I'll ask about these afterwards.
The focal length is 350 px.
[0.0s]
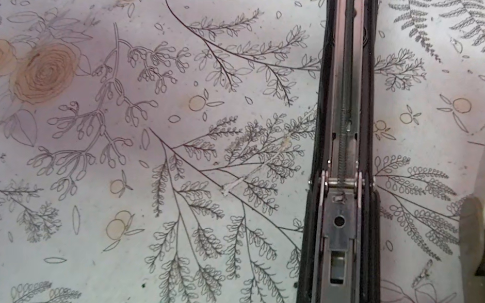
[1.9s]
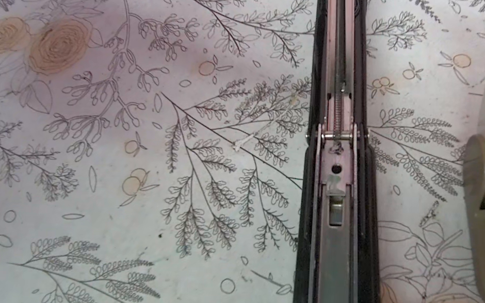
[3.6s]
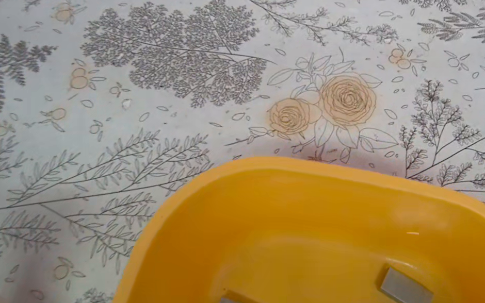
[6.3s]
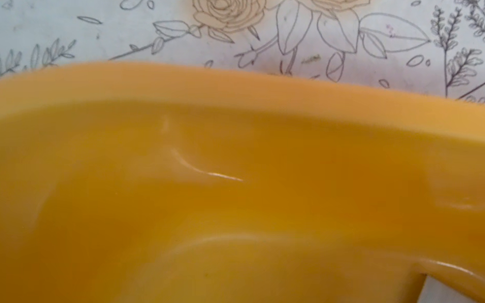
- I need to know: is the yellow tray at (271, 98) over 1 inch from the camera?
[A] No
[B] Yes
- B
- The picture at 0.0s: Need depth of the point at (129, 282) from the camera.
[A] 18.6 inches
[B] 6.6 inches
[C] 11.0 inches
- B
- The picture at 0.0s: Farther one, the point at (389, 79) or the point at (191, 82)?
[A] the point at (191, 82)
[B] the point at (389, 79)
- A
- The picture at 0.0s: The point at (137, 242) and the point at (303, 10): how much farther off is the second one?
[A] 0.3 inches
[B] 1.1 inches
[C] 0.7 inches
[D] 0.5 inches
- B
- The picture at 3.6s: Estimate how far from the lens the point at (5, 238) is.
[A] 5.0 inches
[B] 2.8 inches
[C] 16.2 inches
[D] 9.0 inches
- D
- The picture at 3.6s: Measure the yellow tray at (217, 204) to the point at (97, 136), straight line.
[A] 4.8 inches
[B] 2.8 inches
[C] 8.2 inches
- A
